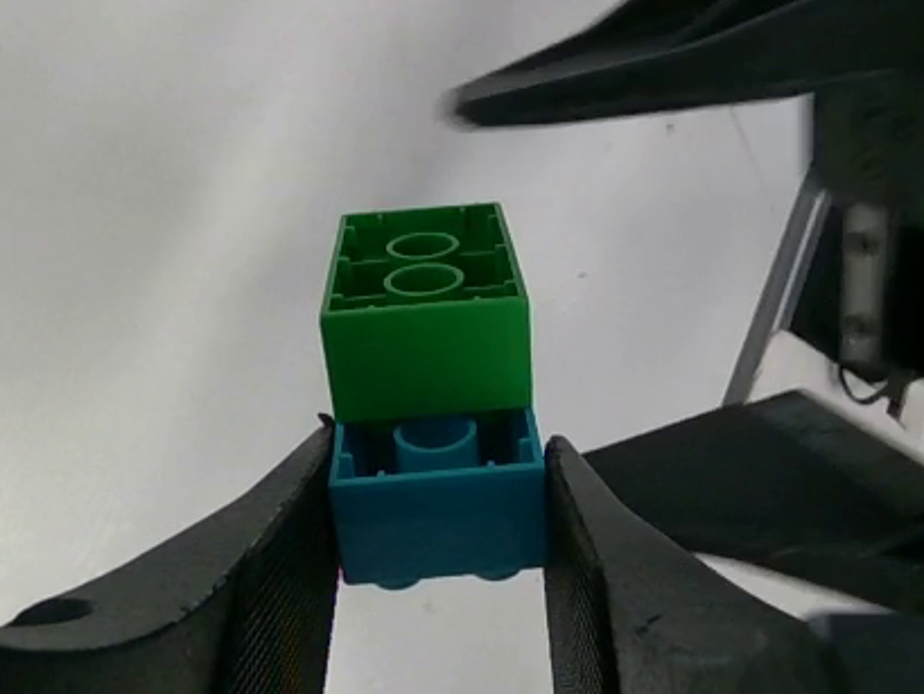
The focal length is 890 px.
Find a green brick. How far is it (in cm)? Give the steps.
Location: (423, 313)
Edges: (320, 321), (528, 304)
Apparent size = sqrt((528 - 320)**2 + (321 - 304)**2) = 209 px
True size ~ 3.1 cm
Distance from the camera = focal length * true size / apparent size = 890 * 3.1 / 209 = 13.2 cm
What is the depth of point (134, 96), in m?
0.362
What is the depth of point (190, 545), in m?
0.095
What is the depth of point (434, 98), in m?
0.415
